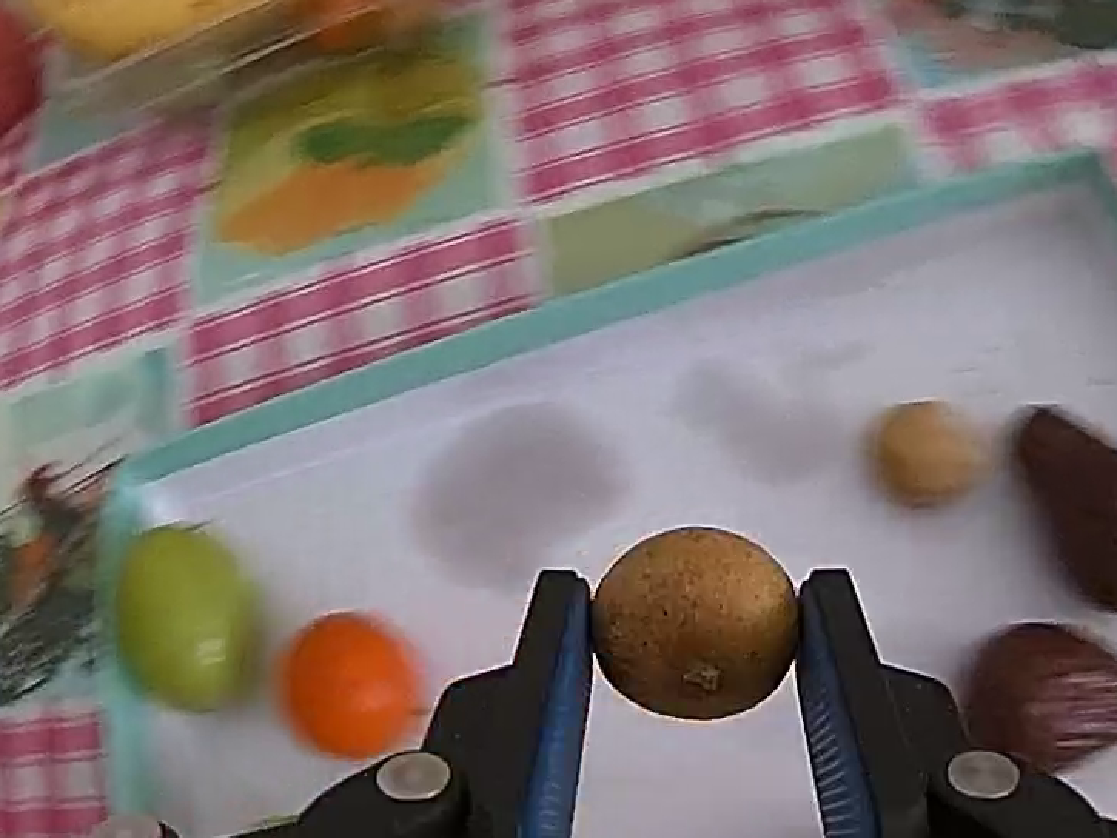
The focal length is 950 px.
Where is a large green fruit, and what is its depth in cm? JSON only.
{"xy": [187, 615], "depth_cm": 20.7}
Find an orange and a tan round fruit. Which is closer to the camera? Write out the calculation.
Orange: pixel (348, 684), depth ≈ 19.8 cm
Tan round fruit: pixel (690, 615), depth ≈ 11.2 cm
Compare the depths: 11.2 < 19.8
Answer: tan round fruit
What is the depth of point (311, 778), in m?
0.214
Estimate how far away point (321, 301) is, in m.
0.281
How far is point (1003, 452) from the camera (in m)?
0.227
